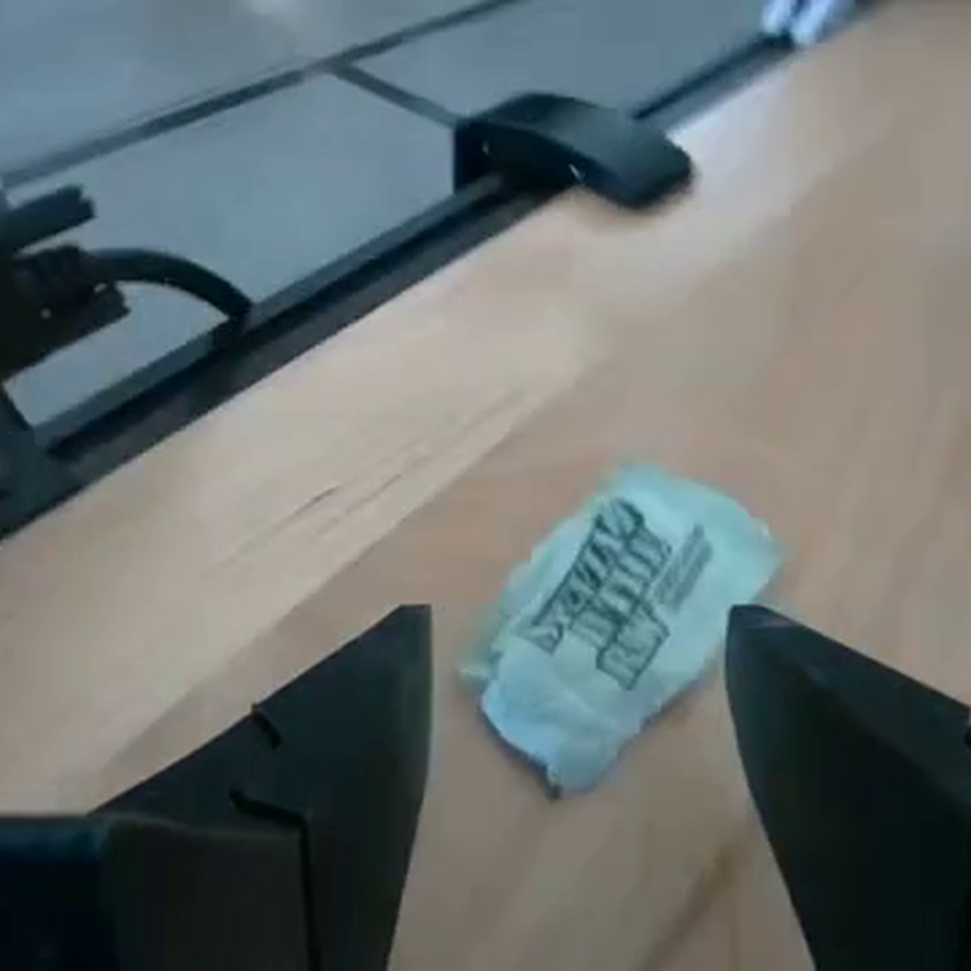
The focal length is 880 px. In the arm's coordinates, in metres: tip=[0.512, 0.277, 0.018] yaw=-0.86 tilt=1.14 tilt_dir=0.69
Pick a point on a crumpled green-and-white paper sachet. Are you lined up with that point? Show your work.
Crumpled green-and-white paper sachet: pixel (616, 621)
Spot straight below the gripper: (569, 696)
Offset right in the picture: about 0.007 m
Offset up in the picture: about 0.013 m
Picture right, in the arm's axes = (cos(yaw), sin(yaw)) = (cos(-0.86), sin(-0.86)) = (0.652, -0.758)
Picture up, in the arm's axes = (-sin(yaw), cos(yaw)) = (0.758, 0.652)
Move = offset right * picture right + offset up * picture up = 0.007 * (0.652, -0.758) + 0.013 * (0.758, 0.652) = (0.014, 0.003) m
New position = tip + move = (0.512, 0.277) + (0.014, 0.003) = (0.526, 0.280) m
Distance to move = sqrt(0.014^2 + 0.003^2) = 0.014 m
Lined up (within 0.02 m)? 0.014 < 0.02, so yes
